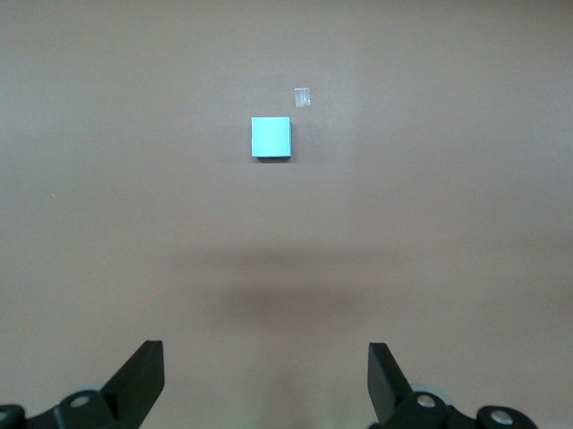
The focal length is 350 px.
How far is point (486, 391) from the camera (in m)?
0.65
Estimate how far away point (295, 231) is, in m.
0.61
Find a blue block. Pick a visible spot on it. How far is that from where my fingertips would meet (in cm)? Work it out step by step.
Where the fingertips would meet: at (267, 349), depth: about 16.4 cm
Blue block: at (271, 131), depth: about 54.5 cm
Forward = object depth - fingertip depth = 54.5 - 16.4 = 38.1 cm
Right of the fingertips: about -1.7 cm
Down from the fingertips: about -19.8 cm
Distance = sqrt(forward^2 + right^2 + down^2) = sqrt(38.1^2 + (-1.7)^2 + (-19.8)^2) = 43.0 cm
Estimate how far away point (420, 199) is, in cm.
60.1
